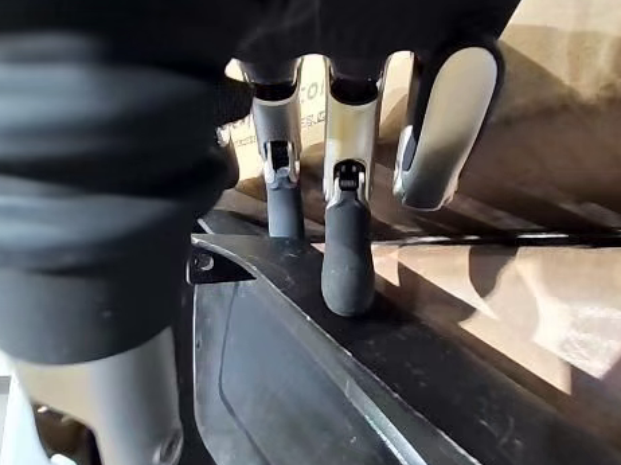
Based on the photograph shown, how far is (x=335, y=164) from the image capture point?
0.467 feet

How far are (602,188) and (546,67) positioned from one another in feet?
0.16

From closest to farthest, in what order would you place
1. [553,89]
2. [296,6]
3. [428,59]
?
[296,6], [428,59], [553,89]

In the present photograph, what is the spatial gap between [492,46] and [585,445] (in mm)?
87

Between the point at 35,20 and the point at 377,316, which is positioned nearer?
the point at 35,20

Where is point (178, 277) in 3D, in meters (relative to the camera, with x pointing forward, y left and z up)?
(0.065, 0.020, -0.007)

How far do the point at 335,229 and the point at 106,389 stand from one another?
8.4 centimetres

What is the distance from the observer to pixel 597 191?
0.449ft

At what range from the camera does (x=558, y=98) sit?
11.2cm

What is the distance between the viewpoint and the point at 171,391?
74 millimetres

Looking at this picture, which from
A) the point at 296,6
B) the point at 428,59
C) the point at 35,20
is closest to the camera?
the point at 35,20

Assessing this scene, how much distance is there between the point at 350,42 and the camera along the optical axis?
83 mm

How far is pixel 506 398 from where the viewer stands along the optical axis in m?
0.10

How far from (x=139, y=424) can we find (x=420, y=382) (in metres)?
0.06

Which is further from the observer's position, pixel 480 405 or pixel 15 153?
pixel 480 405

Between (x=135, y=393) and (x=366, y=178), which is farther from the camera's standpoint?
(x=366, y=178)

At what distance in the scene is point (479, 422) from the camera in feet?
0.30

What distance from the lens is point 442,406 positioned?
0.310 ft

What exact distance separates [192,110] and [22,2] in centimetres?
1.9

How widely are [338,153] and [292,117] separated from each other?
0.075 ft

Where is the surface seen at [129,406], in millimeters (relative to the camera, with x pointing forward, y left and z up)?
(68, 29, -28)

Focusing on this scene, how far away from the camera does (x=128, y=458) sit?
2.84 inches

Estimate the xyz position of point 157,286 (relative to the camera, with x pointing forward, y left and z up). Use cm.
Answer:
(6.2, 2.2, -0.8)
